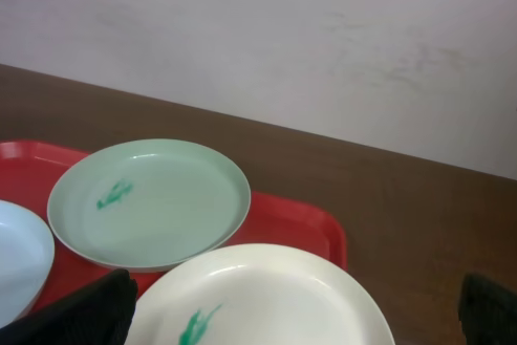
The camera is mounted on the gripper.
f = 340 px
The along-axis distance from the fingertips to the white plate near (266,301) works out to fourteen centimetres.
The tray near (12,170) lies ahead of the gripper tips, along the gripper axis, by twenty-six centimetres.
The gap between the jaw tips and the green plate near (149,201) is about thirty-one centimetres.
